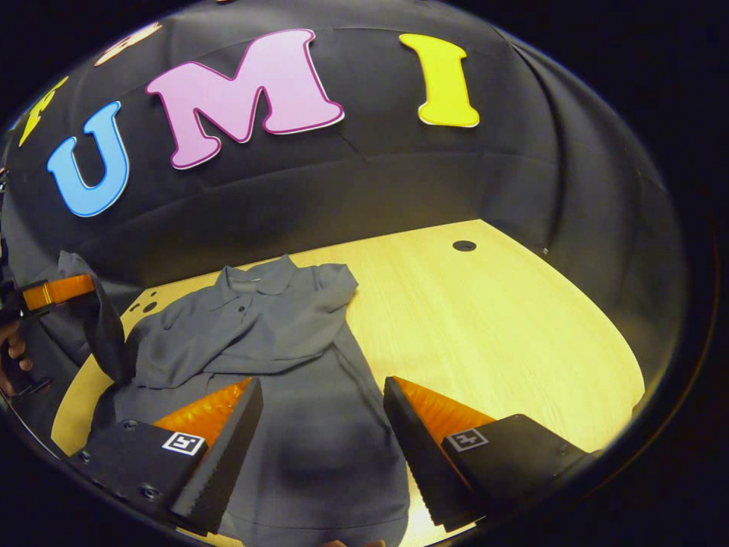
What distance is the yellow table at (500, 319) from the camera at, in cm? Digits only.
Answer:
32.2
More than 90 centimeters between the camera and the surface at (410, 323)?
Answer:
nope
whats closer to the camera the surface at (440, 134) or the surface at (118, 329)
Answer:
surface at (118, 329)
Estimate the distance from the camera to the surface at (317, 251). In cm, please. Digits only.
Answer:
61.5
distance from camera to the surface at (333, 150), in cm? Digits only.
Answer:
43.5
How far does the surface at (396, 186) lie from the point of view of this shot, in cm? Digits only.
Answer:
53.1
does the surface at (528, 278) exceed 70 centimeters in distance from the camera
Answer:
nope
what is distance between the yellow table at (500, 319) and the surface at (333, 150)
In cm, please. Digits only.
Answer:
45.5
